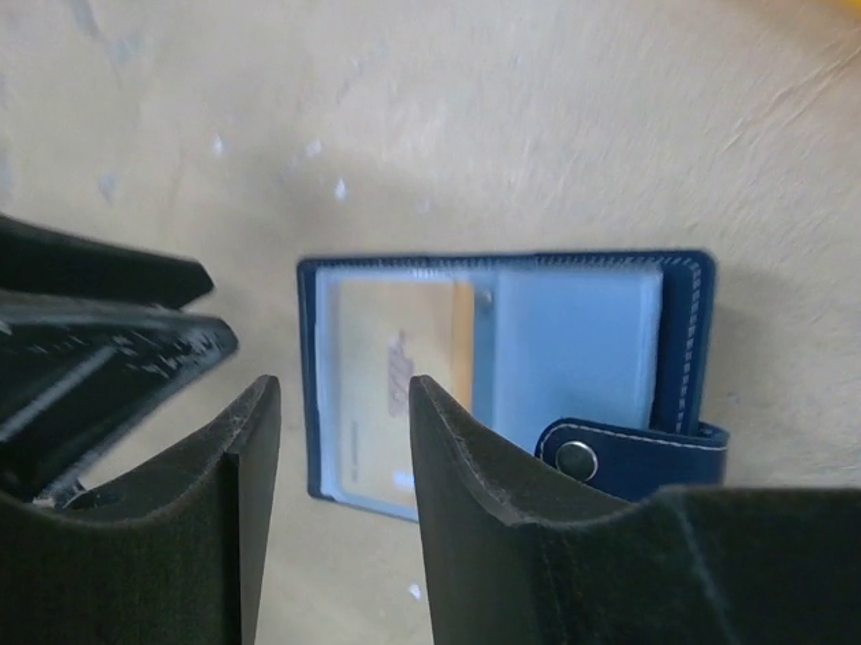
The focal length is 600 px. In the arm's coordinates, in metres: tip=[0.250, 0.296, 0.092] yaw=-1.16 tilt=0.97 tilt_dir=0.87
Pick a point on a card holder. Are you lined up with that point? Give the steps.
Card holder: at (558, 336)
Spot straight below the gripper: (451, 360)
Error right in the image ≈ 0.041 m
Error up in the image ≈ 0.011 m
Image right, in the arm's axes = (cos(yaw), sin(yaw)) = (cos(-1.16), sin(-1.16)) = (0.399, -0.917)
Image up, in the arm's axes = (-sin(yaw), cos(yaw)) = (0.917, 0.399)
Move = error right × image right + error up × image up = 0.041 × (0.399, -0.917) + 0.011 × (0.917, 0.399) = (0.026, -0.033) m
Target = tip + move = (0.250, 0.296) + (0.026, -0.033) = (0.276, 0.263) m
Distance to move = √(0.026² + (-0.033)²) = 0.042 m
Lined up (within 0.02 m)? 0.042 ≥ 0.02, so no
